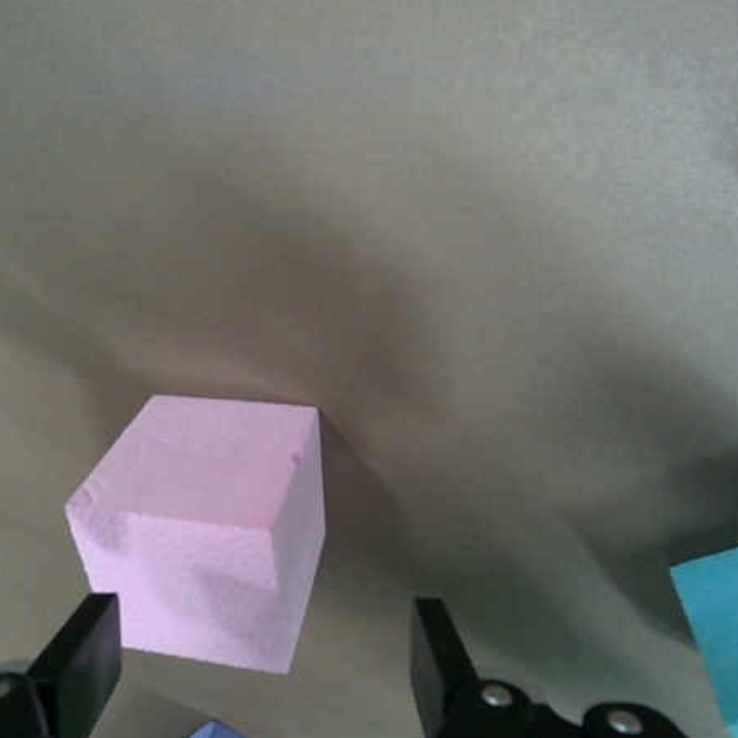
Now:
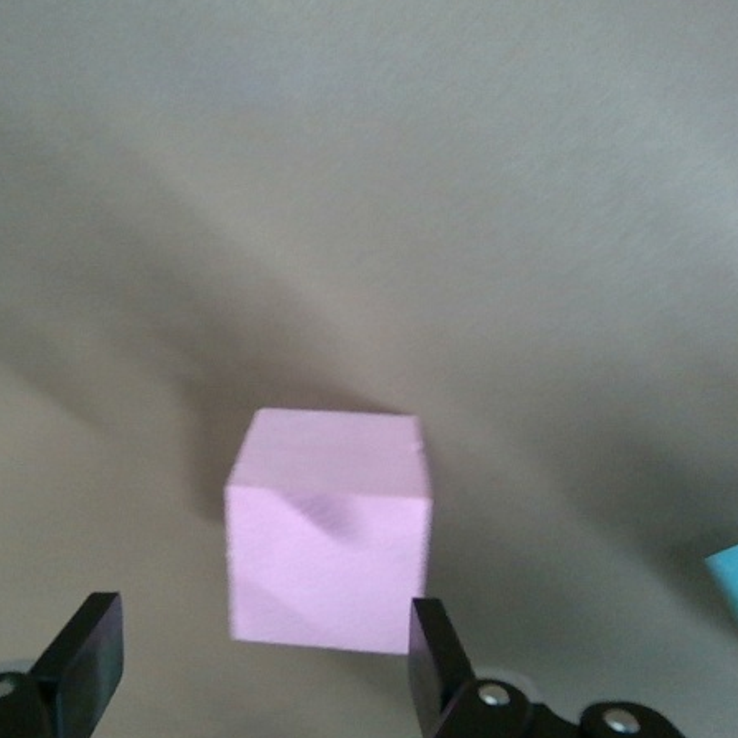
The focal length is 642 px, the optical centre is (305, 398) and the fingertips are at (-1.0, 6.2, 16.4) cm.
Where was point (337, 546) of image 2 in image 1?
[188, 569]
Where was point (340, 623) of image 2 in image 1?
[205, 639]
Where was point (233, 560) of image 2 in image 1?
[87, 573]
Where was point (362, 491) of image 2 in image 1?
[208, 517]
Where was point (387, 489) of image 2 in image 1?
[236, 516]
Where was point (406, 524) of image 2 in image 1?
[254, 554]
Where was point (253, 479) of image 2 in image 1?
[96, 497]
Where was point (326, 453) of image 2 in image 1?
[193, 460]
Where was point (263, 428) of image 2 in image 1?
[141, 425]
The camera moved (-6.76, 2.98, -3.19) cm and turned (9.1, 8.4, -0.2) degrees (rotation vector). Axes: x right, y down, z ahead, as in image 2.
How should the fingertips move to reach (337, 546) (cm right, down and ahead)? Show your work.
Match in image 1: (188, 569)
Lens distortion: small
Without the rotation = (188, 569) rotated by (-9.1, -8.4, 0.2) degrees = (76, 693)
Shift in x = 76 - 337 = -261 px
Pixels from centre = 76 - 305 = -229 px
Depth = (focal length * move right - pixels from centre * move ahead) / shift = (642 * (-6.76) - (-229) * (-3.19)) / (-261) = (-4339.92 - 730.51) / (-261) = -5070.43 / (-261) = 19.4 cm
Right of the camera = (x - centre x) * depth / focal length = (337 - 305) * 19.4 / 642 = 1.0 cm
Down from the camera = (y - centre y) * depth / focal length = (546 - 398) * 19.4 / 642 = 4.5 cm
Offset = (right, down, depth) - fingertips = (1.0, 4.5, 19.4) - (-1.0, 6.2, 16.4) = (2.0, -1.7, 3.0) cm
If I closed now, would that point be between the fingertips? no
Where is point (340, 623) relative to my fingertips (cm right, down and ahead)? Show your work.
Match in image 1: (205, 639)
Lens distortion: small
Without the rotation = (205, 639) rotated by (-9.1, -8.4, 0.2) degrees = (92, 775)
Shift in x = 92 - 340 = -248 px
Pixels from centre = 92 - 305 = -213 px
Depth = (focal length * move right - pixels from centre * move ahead) / shift = (642 * (-6.76) - (-213) * (-3.19)) / (-248) = (-4339.92 - 679.47) / (-248) = -5019.39 / (-248) = 20.2 cm
Right of the camera = (x - centre x) * depth / focal length = (340 - 305) * 20.2 / 642 = 1.1 cm
Down from the camera = (y - centre y) * depth / focal length = (623 - 398) * 20.2 / 642 = 7.1 cm
Offset = (right, down, depth) - fingertips = (1.1, 7.1, 20.2) - (-1.0, 6.2, 16.4) = (2.1, 0.9, 3.8) cm
If I closed now, would that point be between the fingertips? no
